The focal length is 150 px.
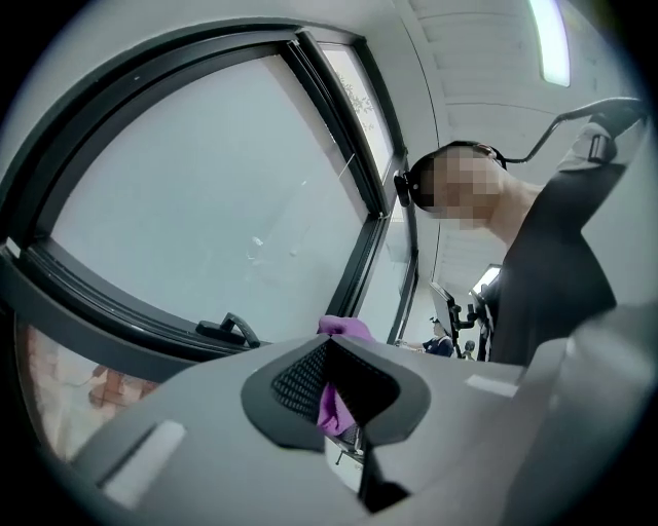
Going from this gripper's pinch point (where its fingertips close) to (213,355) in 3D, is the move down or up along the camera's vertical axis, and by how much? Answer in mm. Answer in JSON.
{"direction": "down", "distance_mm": 128}

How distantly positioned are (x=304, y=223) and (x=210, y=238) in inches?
11.23

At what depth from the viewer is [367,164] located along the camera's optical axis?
0.562 metres

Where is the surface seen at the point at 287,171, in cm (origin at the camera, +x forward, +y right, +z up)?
(40.1, -12.4, 26.5)

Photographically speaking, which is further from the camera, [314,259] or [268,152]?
[314,259]

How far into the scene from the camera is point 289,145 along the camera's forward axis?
0.383 meters

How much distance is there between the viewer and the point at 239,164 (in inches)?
11.57

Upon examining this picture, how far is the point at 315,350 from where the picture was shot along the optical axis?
8.6cm

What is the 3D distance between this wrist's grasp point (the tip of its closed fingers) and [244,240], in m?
0.338

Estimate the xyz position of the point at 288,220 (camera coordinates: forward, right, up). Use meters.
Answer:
(0.442, -0.124, 0.126)

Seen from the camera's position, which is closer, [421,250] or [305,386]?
[305,386]

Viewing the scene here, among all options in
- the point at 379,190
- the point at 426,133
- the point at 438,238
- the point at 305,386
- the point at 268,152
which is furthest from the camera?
the point at 438,238

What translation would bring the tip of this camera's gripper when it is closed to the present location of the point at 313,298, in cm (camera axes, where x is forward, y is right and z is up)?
(48.3, -7.5, -8.6)

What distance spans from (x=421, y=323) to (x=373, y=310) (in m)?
2.399

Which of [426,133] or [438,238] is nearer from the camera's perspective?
[426,133]

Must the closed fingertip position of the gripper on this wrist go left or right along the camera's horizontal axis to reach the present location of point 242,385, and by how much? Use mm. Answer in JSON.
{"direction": "left", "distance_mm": 44}

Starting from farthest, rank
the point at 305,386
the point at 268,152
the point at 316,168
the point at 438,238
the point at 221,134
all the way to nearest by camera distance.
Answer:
the point at 438,238, the point at 316,168, the point at 268,152, the point at 221,134, the point at 305,386

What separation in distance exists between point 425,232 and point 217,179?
2.386 metres

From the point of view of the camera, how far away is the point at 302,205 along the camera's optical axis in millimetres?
474

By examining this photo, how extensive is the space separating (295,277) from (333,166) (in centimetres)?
44.7

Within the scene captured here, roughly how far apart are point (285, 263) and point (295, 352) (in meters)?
0.402

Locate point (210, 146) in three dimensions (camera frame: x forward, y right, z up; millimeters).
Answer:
(231, -252, 245)

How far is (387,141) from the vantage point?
1.057m

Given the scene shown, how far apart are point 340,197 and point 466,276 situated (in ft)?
10.733

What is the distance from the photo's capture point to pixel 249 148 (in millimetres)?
300

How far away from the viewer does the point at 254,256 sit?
376mm

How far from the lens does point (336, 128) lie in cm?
45.4
